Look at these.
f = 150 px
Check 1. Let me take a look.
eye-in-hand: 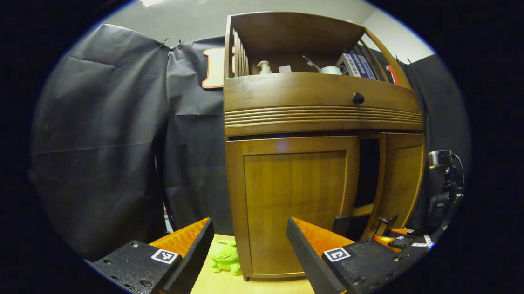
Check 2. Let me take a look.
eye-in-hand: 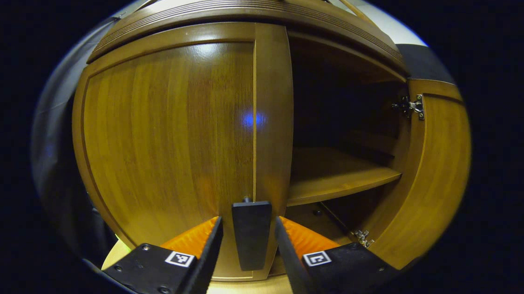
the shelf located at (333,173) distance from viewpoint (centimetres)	20.5
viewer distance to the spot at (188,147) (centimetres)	11.0
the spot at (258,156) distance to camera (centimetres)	11.3
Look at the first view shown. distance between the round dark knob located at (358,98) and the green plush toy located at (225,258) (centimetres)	65.5
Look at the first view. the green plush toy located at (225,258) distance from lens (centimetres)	37.3
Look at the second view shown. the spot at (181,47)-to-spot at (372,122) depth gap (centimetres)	18.1
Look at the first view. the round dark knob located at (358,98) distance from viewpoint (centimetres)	24.1
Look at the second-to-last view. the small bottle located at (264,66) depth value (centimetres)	49.8
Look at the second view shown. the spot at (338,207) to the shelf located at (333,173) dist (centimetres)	29.0
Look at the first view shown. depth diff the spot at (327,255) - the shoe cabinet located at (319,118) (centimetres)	-20.2
